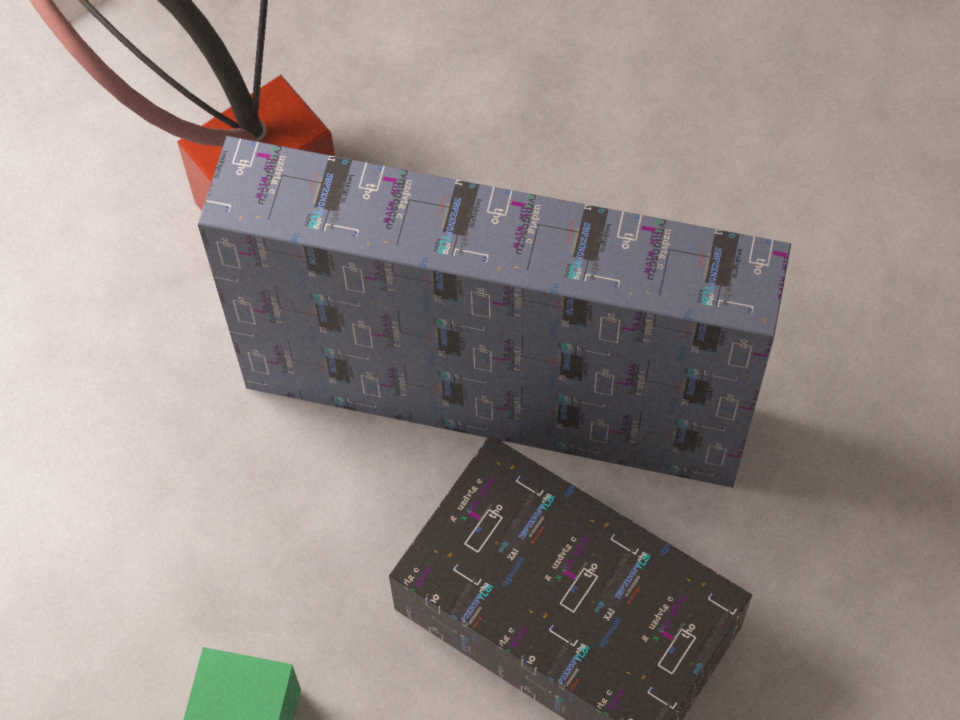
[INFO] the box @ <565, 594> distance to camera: 42.8 inches
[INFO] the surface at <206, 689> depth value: 42.6 inches
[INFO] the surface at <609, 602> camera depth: 42.7 inches
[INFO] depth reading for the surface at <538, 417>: 45.2 inches
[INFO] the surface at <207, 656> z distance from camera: 42.9 inches
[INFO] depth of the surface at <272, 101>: 47.4 inches
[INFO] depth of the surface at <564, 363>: 42.3 inches
